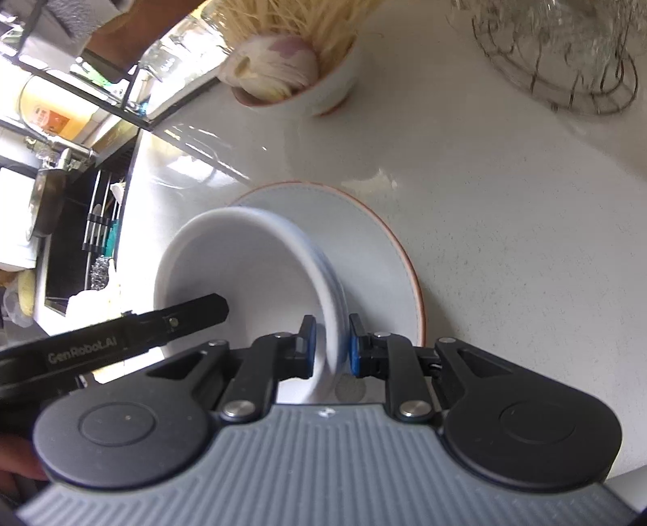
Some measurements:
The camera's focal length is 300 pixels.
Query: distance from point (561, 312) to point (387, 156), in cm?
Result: approx. 17.0 cm
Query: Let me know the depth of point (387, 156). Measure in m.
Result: approx. 0.218 m
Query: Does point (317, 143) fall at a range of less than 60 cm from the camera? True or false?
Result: true
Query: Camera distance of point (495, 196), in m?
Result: approx. 0.177 m
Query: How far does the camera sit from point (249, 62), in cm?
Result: approx. 17.4 cm
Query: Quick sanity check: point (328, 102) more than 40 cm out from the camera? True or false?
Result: false
